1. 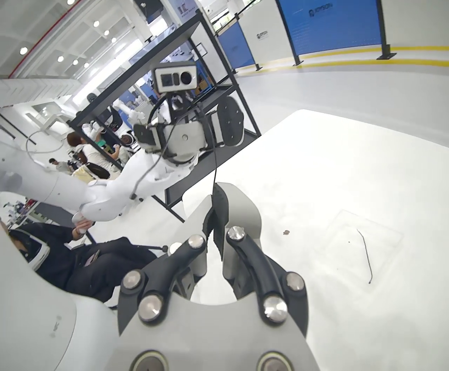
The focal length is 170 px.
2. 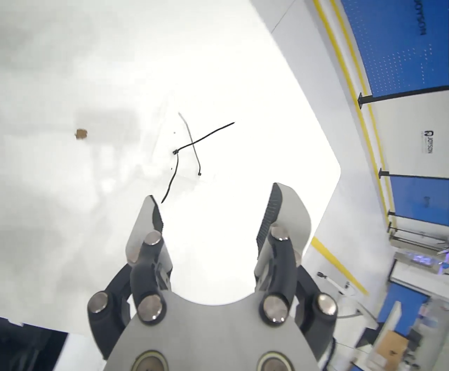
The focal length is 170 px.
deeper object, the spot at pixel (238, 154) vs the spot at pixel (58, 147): The spot at pixel (238, 154)
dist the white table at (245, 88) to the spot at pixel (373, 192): 11.4 ft
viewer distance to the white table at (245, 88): 1.0 ft
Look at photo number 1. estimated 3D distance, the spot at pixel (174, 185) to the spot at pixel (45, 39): 15.1 ft
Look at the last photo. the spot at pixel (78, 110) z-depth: 0.6 ft
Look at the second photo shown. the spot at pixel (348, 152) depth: 6.7 ft
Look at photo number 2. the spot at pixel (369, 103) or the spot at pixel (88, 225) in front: The spot at pixel (88, 225)
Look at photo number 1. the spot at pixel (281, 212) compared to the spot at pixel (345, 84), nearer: The spot at pixel (281, 212)
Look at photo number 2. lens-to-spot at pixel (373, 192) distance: 8.7 ft
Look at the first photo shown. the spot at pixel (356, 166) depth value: 1.2 ft
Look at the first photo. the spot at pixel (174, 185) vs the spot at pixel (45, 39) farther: The spot at pixel (45, 39)
